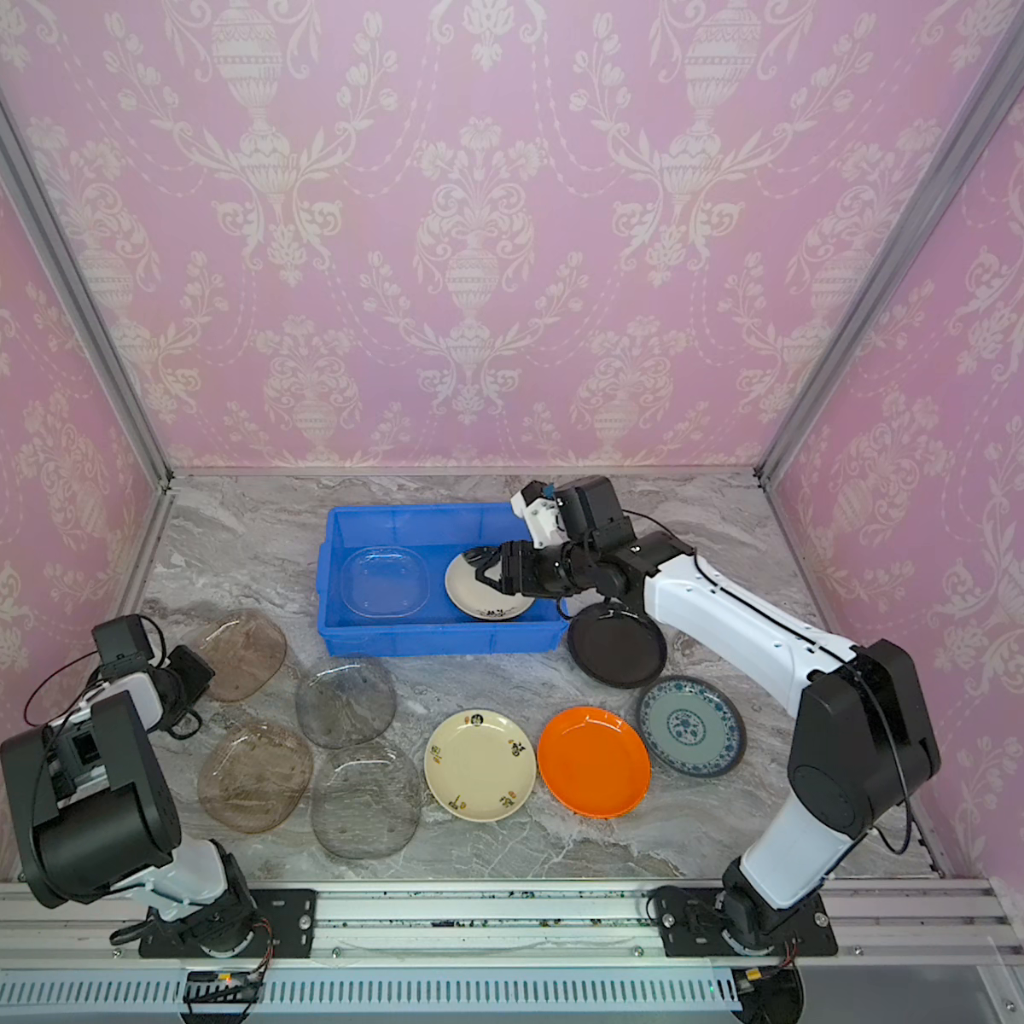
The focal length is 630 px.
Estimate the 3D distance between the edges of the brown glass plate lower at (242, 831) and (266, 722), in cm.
14.0
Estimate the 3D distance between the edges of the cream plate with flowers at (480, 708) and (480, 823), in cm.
15.0
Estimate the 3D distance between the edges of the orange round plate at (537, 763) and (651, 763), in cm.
15.5
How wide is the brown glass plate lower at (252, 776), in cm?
16.1
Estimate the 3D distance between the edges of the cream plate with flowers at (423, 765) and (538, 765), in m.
0.156
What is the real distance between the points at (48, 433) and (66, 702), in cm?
40.7
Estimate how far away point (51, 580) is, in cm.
93.7
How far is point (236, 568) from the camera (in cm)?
109.0
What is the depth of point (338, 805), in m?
0.842
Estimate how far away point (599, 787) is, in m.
0.842
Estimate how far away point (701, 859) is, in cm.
80.2
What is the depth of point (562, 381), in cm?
110.9
